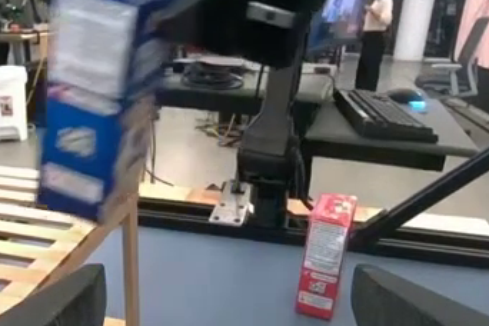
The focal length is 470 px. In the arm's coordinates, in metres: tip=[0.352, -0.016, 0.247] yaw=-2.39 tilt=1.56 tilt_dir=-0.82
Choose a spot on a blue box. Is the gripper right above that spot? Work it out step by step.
Blue box: pixel (109, 49)
Spot straight below the gripper: below the picture
Offset right in the picture ≈ -0.048 m
Offset up in the picture ≈ 0.127 m
Picture right, in the arm's axes = (cos(yaw), sin(yaw)) = (cos(-2.39), sin(-2.39)) = (-0.731, -0.683)
Picture up, in the arm's axes = (-sin(yaw), cos(yaw)) = (0.683, -0.731)
Move = offset right × picture right + offset up × picture up = -0.048 × (-0.731, -0.683) + 0.127 × (0.683, -0.731) = (0.122, -0.060) m
Target = tip + move = (0.352, -0.016) + (0.122, -0.060) = (0.474, -0.076) m
Distance to move = √(0.122² + (-0.060)²) = 0.136 m
Lined up (within 0.02 m)? 0.136 ≥ 0.02, so no
